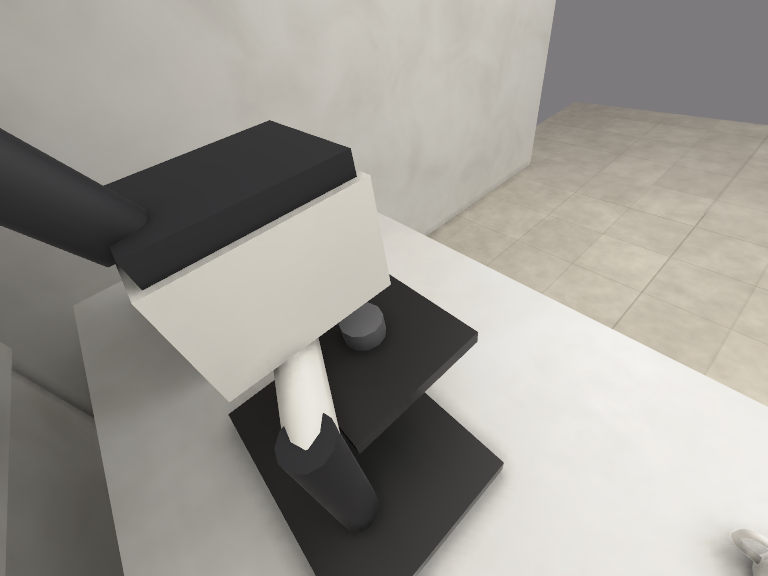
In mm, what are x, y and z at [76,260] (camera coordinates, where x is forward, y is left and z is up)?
(1256, 1148, 103)

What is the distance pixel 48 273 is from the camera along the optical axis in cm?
122.0

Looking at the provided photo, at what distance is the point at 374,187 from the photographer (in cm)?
204.7

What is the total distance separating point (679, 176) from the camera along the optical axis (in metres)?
2.678

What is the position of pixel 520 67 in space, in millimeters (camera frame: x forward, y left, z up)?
(2431, -986, 1593)

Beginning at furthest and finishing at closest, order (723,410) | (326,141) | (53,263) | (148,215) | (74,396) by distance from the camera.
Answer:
1. (74,396)
2. (53,263)
3. (723,410)
4. (326,141)
5. (148,215)

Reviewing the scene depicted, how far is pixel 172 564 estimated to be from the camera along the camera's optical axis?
1.831ft

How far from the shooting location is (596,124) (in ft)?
11.671

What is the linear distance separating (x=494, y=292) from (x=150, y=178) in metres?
0.757

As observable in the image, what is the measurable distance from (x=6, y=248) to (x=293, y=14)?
52.58 inches

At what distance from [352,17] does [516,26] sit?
1334 mm

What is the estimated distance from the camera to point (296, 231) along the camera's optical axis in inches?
12.75

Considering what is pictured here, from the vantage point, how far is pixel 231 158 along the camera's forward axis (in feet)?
1.187

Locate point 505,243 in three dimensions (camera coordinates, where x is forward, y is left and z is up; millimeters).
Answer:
(2417, -873, 320)

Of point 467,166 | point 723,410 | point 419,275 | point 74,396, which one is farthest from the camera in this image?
point 467,166

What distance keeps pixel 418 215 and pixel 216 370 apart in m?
2.231

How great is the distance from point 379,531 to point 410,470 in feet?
0.325

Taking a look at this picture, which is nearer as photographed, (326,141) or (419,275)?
(326,141)

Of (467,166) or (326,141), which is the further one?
(467,166)

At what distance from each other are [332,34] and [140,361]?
149.9 cm

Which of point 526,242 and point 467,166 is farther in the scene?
point 467,166

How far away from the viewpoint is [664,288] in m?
1.930

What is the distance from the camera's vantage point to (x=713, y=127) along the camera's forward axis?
123.85 inches
